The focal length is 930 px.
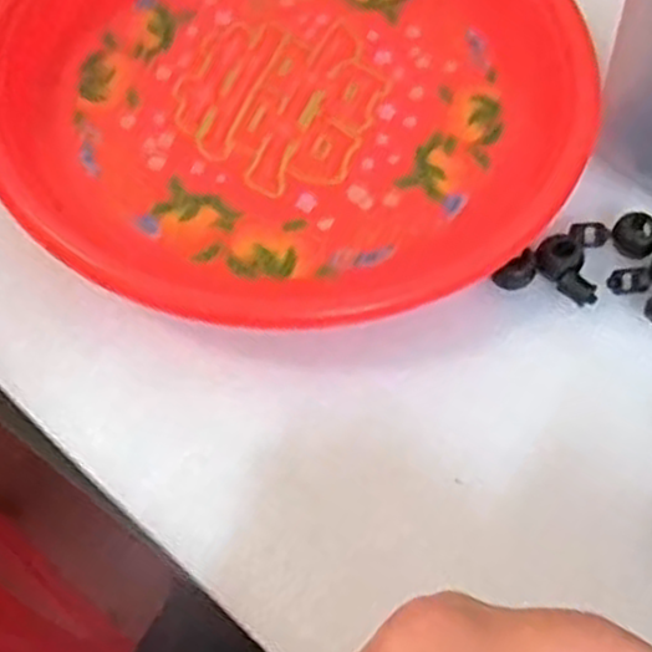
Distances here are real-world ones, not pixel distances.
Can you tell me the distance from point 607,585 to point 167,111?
25.0 centimetres

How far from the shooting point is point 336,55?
1.334ft

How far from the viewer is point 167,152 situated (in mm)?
380

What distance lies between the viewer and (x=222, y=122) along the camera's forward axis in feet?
1.270

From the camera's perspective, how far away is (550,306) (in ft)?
1.142

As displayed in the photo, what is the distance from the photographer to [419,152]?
0.382 m

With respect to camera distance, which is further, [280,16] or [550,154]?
[280,16]

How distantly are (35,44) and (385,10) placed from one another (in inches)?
5.94

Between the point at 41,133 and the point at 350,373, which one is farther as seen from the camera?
the point at 41,133

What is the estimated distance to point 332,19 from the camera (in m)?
0.418

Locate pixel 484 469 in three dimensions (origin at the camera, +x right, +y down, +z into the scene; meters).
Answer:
(0.055, 0.050, 0.319)

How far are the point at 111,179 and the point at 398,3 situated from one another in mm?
155

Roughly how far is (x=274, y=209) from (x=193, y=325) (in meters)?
0.060

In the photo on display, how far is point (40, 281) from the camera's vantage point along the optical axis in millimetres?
347

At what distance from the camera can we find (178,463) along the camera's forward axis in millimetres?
316

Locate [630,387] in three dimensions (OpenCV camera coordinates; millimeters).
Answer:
(110, 22, 335)

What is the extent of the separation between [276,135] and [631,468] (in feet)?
0.624

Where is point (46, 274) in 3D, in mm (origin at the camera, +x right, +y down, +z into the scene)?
(-103, -19, 347)

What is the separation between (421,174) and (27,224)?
154mm

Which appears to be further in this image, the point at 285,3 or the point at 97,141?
the point at 285,3

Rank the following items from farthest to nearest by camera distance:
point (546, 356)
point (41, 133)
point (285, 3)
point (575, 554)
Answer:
point (285, 3)
point (41, 133)
point (546, 356)
point (575, 554)

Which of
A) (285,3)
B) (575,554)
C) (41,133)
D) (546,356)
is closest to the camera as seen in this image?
(575,554)

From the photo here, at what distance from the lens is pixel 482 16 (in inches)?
16.38
